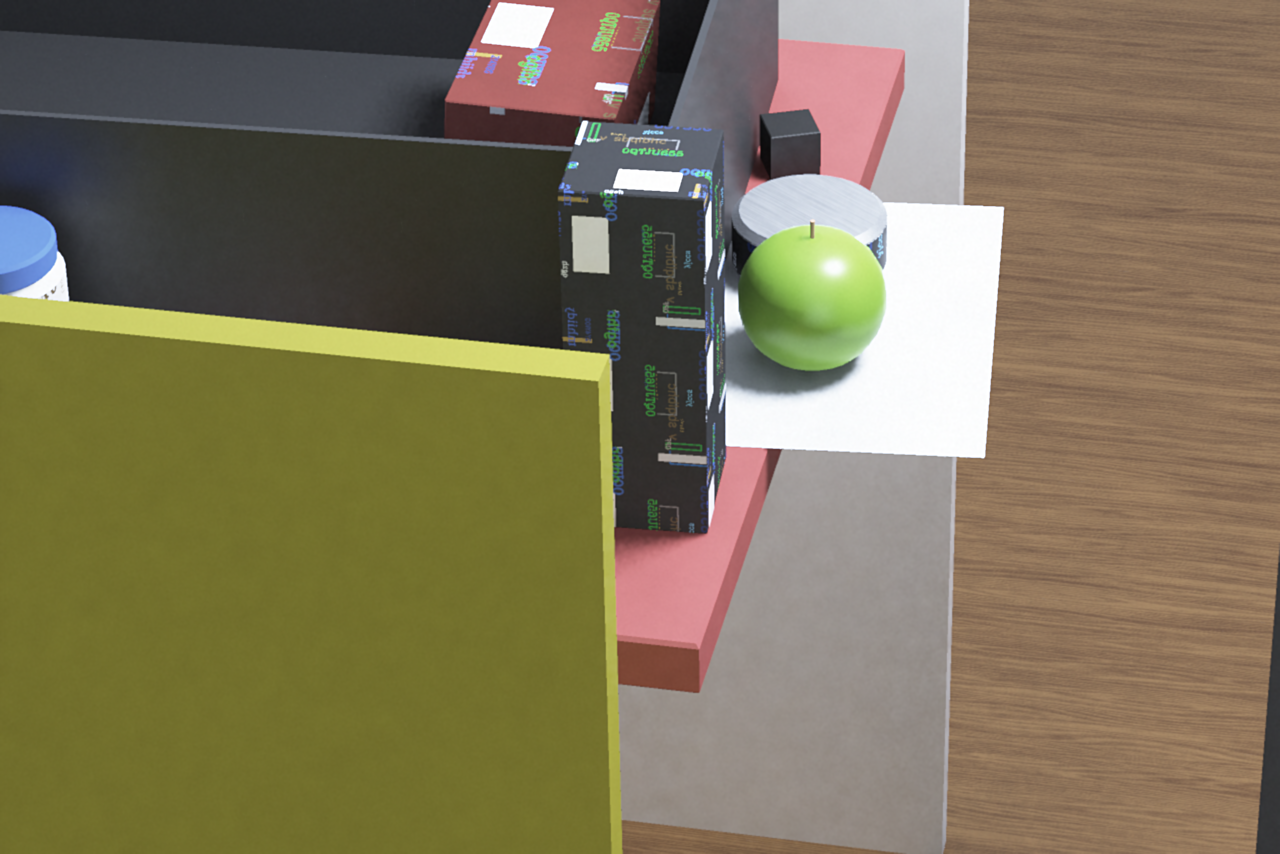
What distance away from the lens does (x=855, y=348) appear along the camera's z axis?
7.188 feet

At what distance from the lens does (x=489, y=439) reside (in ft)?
5.527

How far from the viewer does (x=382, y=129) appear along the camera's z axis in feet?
8.009

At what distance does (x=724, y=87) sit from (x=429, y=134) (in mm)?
245

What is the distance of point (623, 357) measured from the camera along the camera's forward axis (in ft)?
6.698

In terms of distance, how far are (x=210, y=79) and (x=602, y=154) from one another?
53.3 centimetres

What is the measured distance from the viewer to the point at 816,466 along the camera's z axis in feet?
9.588

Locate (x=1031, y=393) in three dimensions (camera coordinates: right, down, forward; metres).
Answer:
(0.336, -0.029, 3.615)

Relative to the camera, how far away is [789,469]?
9.608 ft

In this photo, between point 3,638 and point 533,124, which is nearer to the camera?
point 3,638

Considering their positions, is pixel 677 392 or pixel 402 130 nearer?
pixel 677 392

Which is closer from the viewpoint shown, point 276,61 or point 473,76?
point 473,76

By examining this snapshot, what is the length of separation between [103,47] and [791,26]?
18.54 inches

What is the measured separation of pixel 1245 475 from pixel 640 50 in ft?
4.193

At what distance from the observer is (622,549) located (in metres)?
2.082

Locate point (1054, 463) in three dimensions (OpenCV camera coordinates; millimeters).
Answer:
(347, 31, 3522)

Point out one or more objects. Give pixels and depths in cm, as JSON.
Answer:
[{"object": "box", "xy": [651, 309], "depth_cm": 202.4}]

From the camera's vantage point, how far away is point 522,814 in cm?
178.6
